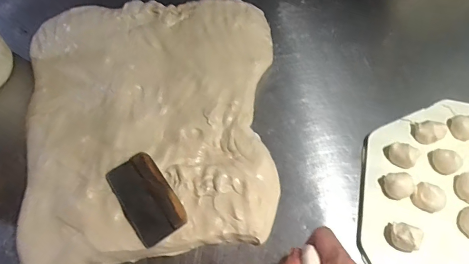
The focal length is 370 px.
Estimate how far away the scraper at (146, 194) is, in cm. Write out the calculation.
Endpoints: (123, 163), (169, 235)
Physical size ≈ 13.8 cm
Apparent size = √((169 - 123)² + (235 - 163)²) = 85 px
Depth = focal length · physical size / apparent size = 370 · 13.8 / 85 = 60.1 cm
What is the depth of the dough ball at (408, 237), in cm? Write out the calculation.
Endpoints: (389, 236), (423, 236)
Physical size ≈ 5.3 cm
Apparent size = 423 - 389 = 34 px
Depth = focal length · physical size / apparent size = 370 · 5.3 / 34 = 57.7 cm
